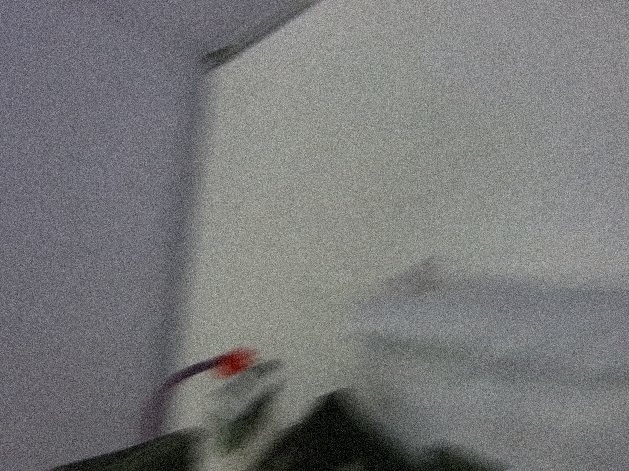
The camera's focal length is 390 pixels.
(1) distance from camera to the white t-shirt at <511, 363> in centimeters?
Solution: 25.5 cm
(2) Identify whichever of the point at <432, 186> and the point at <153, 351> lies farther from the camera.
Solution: the point at <153, 351>
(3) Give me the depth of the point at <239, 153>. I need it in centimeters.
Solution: 50.1 cm
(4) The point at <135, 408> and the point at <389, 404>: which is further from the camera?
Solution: the point at <135, 408>
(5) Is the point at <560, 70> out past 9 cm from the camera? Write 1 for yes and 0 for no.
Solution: 1
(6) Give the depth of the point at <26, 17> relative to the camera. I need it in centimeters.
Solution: 55.0 cm
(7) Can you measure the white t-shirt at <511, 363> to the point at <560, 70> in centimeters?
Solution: 18.5 cm
